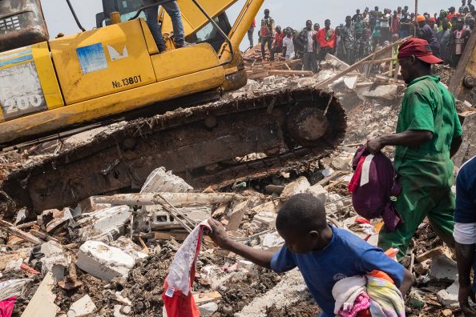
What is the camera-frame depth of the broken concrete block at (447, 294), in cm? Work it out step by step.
Opposite edges: (454, 281), (454, 309)
True size across the line of sight ≈ 23.2 cm
Apparent size = 309 − 281 = 28 px
Focal length ≈ 490 px
Depth = focal length × true size ÷ apparent size = 490 × 23.2 ÷ 28 = 406.0 cm
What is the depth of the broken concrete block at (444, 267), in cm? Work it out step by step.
Opposite edges: (442, 253), (442, 281)
True size across the line of sight ≈ 25.8 cm
Apparent size = 281 − 253 = 28 px
Depth = focal length × true size ÷ apparent size = 490 × 25.8 ÷ 28 = 451.5 cm
